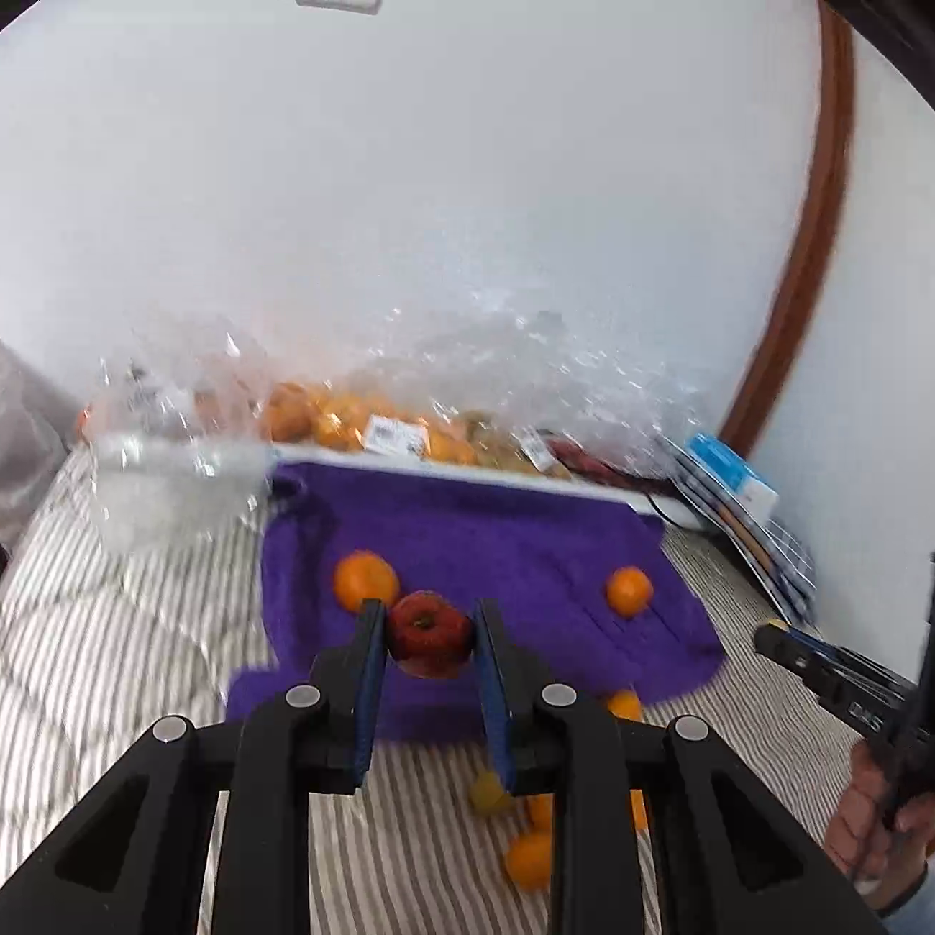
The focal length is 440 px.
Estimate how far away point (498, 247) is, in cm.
43.7
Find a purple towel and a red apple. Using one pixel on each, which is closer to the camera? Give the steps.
Purple towel: at (541, 553), depth ≈ 37.6 cm
Red apple: at (429, 634), depth ≈ 10.8 cm
Depths: 10.8 < 37.6
Closer: red apple
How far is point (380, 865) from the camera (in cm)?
15.9
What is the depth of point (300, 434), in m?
0.422
